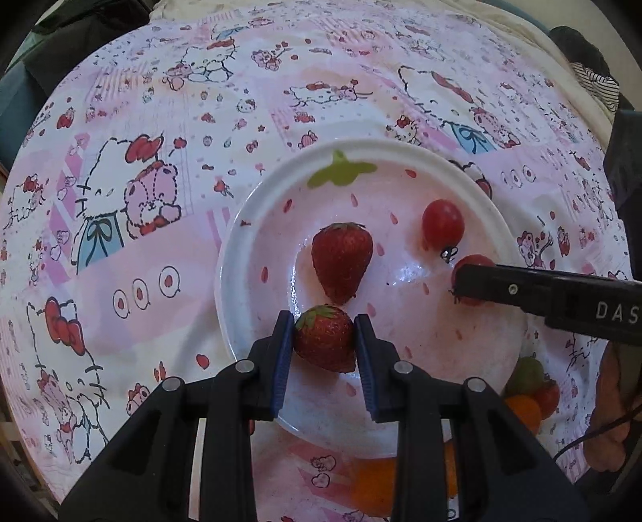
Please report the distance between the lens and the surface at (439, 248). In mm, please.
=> Around 153 mm
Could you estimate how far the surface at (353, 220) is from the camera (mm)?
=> Around 163 mm
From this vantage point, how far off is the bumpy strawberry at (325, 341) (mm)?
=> Around 107 mm
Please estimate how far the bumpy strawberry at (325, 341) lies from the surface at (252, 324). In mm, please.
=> Around 39 mm
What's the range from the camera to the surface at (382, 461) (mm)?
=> Around 107 mm
